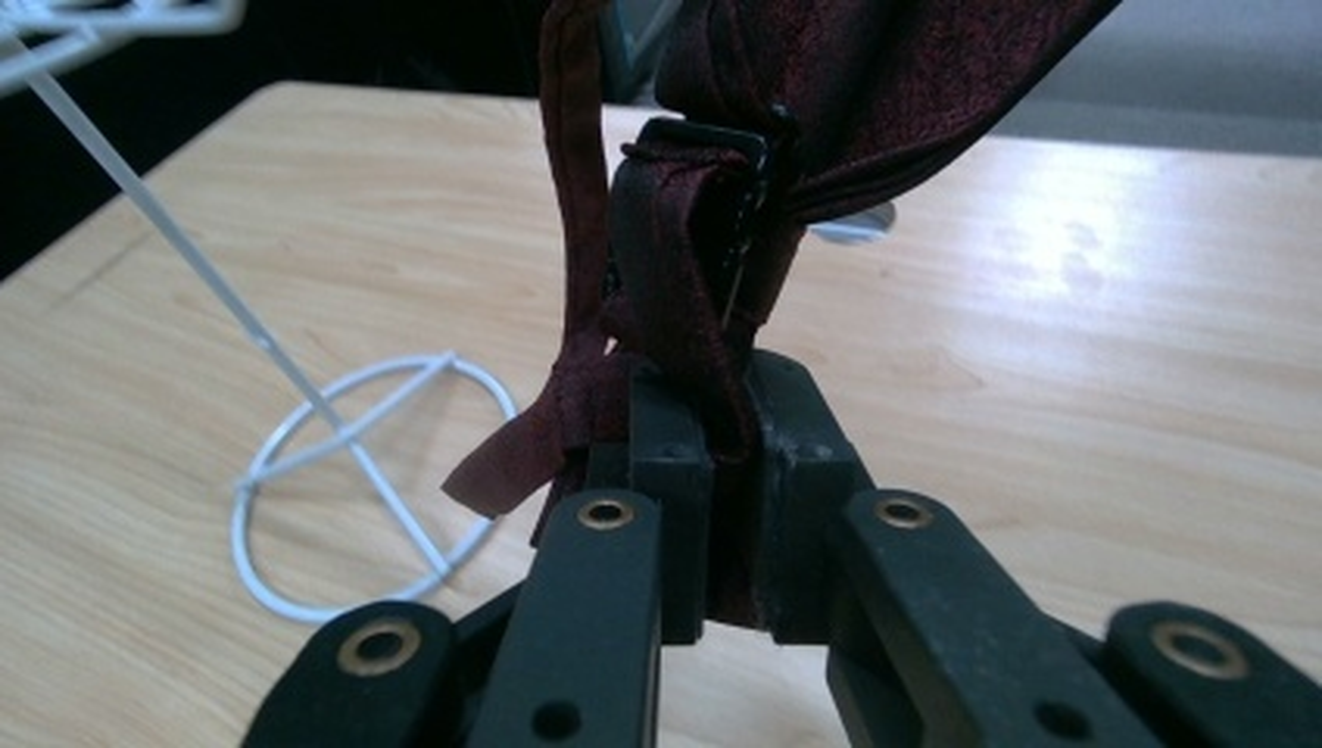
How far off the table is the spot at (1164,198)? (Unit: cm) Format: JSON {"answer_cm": 0.0}
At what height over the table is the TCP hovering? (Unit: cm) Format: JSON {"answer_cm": 15.4}
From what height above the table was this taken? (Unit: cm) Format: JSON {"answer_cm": 24.5}
